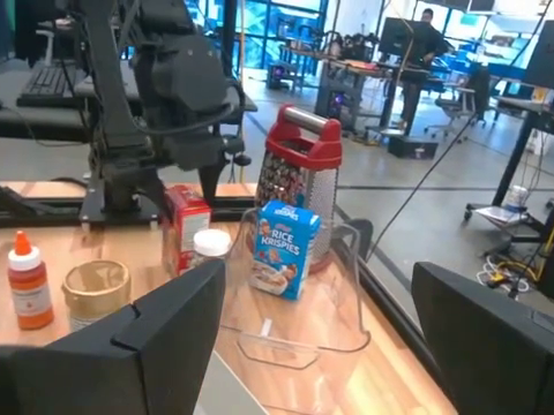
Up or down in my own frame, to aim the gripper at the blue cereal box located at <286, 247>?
down
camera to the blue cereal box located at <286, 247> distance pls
50.9 centimetres
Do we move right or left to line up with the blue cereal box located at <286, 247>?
left
